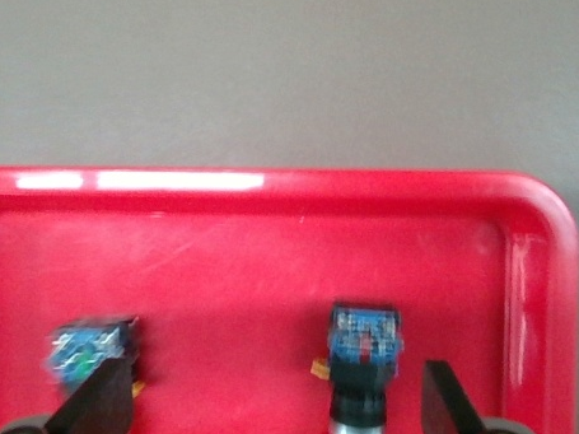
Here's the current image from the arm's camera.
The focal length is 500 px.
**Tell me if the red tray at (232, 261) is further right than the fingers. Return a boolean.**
false

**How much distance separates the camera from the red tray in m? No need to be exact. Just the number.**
0.27

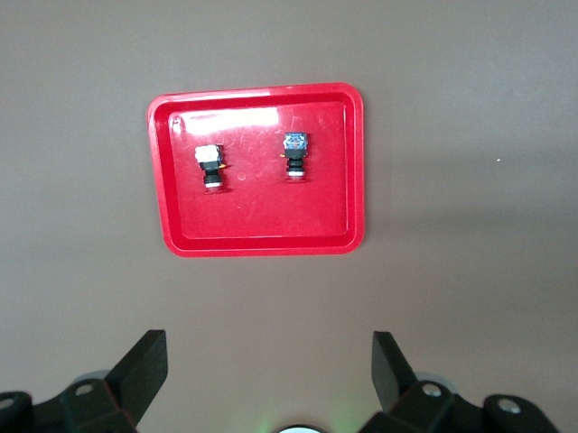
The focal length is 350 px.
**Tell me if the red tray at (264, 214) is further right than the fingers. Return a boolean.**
false

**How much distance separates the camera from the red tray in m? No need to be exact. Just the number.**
0.60

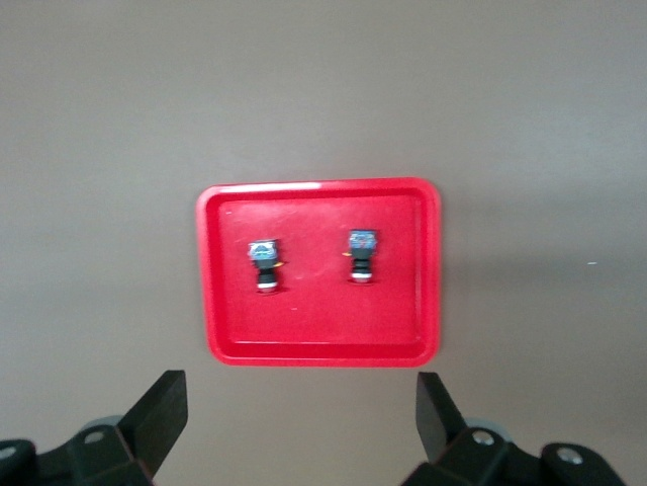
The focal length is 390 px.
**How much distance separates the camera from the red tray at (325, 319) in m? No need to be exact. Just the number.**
0.59

